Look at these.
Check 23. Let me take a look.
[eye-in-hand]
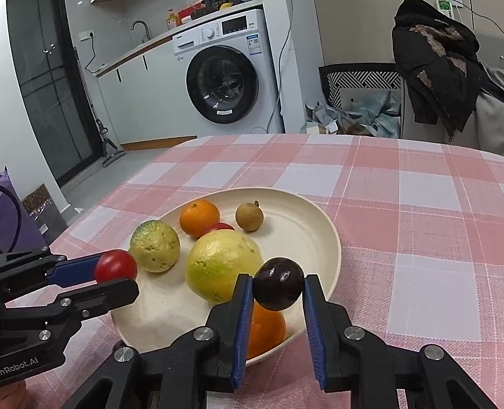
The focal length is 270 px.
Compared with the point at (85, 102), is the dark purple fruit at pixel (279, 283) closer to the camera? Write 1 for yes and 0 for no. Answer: 1
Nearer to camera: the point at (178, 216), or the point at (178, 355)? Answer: The point at (178, 355)
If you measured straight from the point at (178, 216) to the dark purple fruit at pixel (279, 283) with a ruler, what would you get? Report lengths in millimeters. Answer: 194 millimeters
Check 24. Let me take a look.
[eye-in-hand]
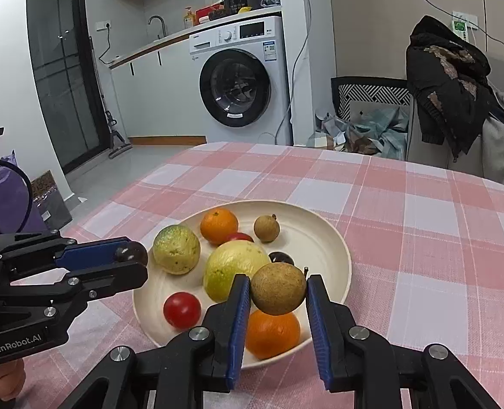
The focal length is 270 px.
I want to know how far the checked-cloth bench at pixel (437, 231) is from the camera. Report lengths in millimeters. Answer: 235 millimeters
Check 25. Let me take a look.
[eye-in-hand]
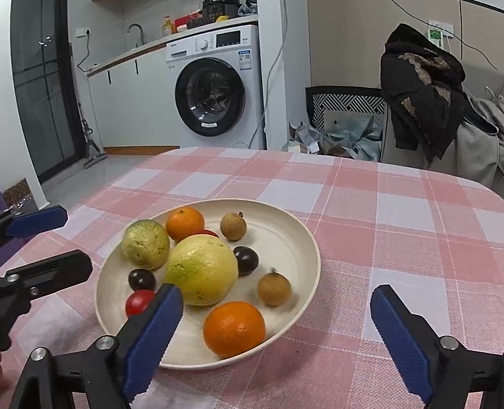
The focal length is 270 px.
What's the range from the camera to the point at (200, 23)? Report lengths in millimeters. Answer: 1466 millimeters
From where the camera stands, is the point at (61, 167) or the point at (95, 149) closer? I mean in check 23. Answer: The point at (61, 167)
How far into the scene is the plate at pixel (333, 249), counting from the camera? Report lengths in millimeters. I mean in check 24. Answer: 225 millimeters
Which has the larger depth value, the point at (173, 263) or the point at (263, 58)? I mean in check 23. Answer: The point at (263, 58)
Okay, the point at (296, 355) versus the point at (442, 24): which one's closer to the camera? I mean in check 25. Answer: The point at (296, 355)
